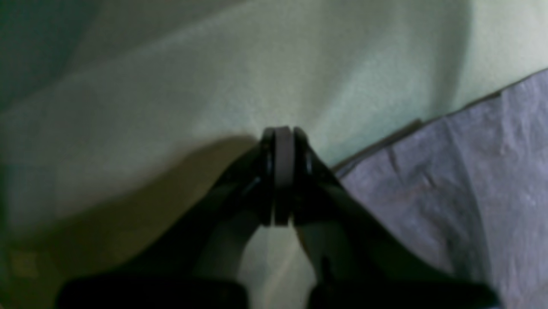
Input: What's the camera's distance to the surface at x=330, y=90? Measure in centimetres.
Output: about 13.7 centimetres
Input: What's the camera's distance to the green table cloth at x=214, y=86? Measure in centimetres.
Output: about 12.0 centimetres
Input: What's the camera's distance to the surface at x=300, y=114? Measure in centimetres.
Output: about 13.2 centimetres
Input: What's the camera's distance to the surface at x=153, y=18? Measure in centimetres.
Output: about 11.3 centimetres
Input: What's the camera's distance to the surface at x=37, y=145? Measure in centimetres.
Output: about 10.2 centimetres
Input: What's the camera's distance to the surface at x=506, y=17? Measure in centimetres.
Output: about 17.2 centimetres
